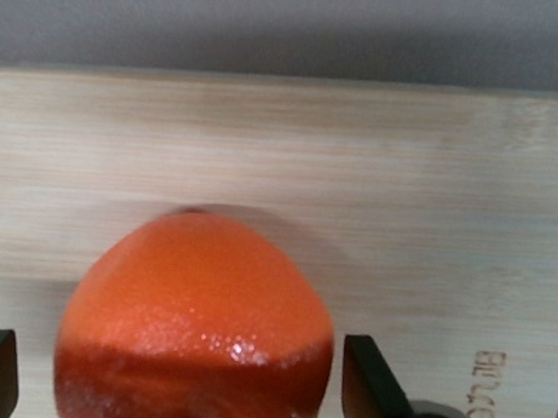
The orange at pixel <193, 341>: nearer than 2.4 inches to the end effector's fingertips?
Yes.
